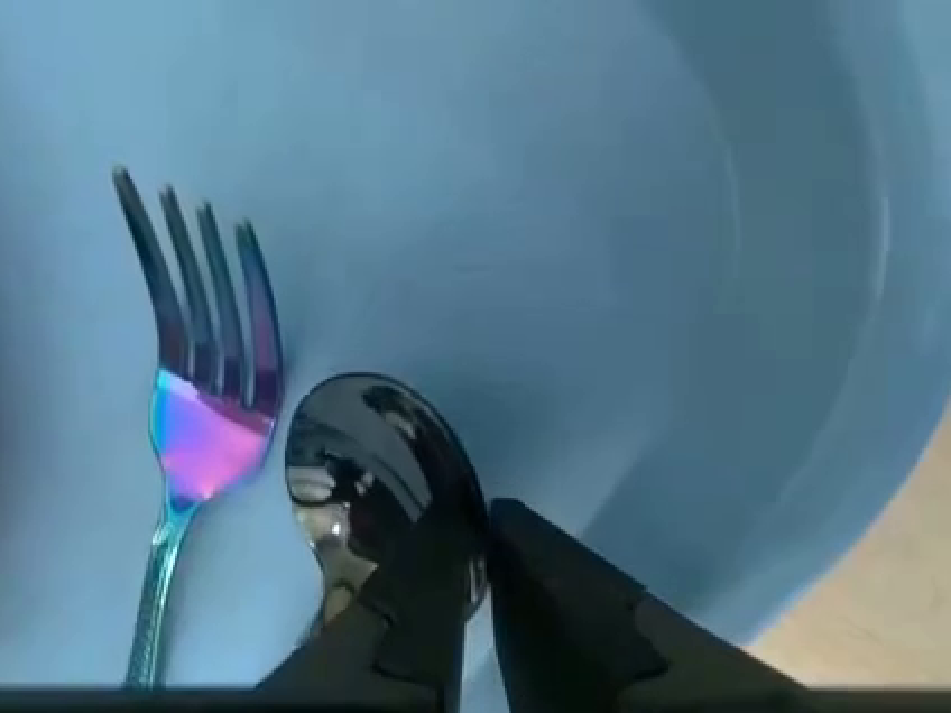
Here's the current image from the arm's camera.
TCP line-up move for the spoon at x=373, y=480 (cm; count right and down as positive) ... (-1.7, -0.3)
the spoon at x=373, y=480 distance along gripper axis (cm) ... 1.0
